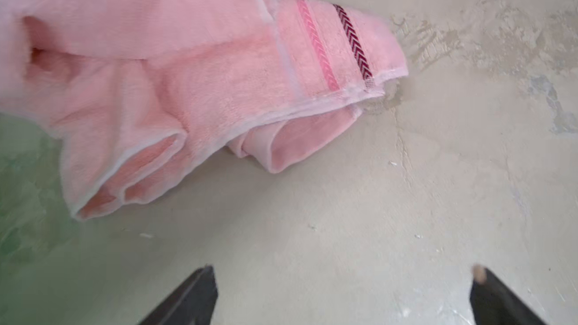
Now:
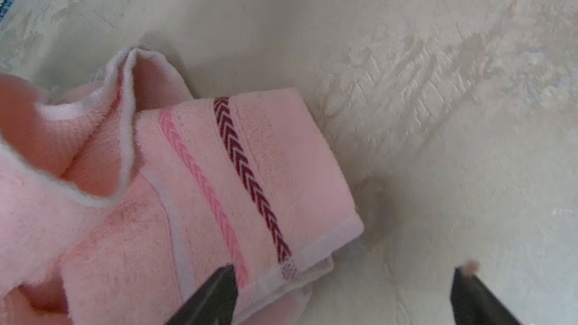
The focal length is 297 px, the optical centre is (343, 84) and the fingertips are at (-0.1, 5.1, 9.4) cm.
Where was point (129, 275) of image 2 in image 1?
[247, 74]
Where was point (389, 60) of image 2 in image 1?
[414, 27]
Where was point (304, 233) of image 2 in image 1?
[381, 67]
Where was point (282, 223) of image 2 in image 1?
[369, 62]
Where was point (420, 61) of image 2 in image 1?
[428, 32]
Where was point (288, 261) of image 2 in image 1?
[369, 79]
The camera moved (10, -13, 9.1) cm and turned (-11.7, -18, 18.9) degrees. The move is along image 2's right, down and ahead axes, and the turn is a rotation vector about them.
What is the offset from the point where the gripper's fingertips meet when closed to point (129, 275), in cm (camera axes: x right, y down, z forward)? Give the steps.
In image 1: (247, 74)
Lens distortion: small
Without the rotation = (247, 74) rotated by (11.7, 18, -18.9) degrees = (333, 31)
Parallax in y = 31 - 275 = -244 px
Pixels from centre = 31 - 84 = -53 px
Depth = (focal length * move down - pixels from centre * move ahead) / parallax = (297 * (-13) - (-53) * 9.1) / (-244) = (-3861 - (-482.3)) / (-244) = -3378.7 / (-244) = 13.8 cm
Right of the camera ~ -9.9 cm
Down from the camera ~ 8.3 cm
From the fingertips = (right, down, depth) - fingertips = (-9.9, 8.3, 13.8) - (-0.1, 5.1, 9.4) = (-9.8, 3.2, 4.4) cm
Between the fingers? no
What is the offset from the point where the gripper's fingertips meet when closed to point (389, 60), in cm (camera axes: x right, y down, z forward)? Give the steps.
In image 1: (414, 27)
Lens distortion: small
Without the rotation = (414, 27) rotated by (11.7, 18, -18.9) degrees = (493, -94)
Parallax in y = -94 - 60 = -154 px
Pixels from centre = -94 - 84 = -178 px
Depth = (focal length * move down - pixels from centre * move ahead) / parallax = (297 * (-13) - (-178) * 9.1) / (-154) = (-3861 - (-1619.8)) / (-154) = -2241.2 / (-154) = 14.6 cm
Right of the camera = (x - centre x) * depth / focal length = (389 - 343) * 14.6 / 297 = 2.3 cm
Down from the camera = (y - centre y) * depth / focal length = (60 - 84) * 14.6 / 297 = -1.2 cm
From the fingertips = (right, down, depth) - fingertips = (2.3, -1.2, 14.6) - (-0.1, 5.1, 9.4) = (2.4, -6.3, 5.2) cm
Between the fingers? no
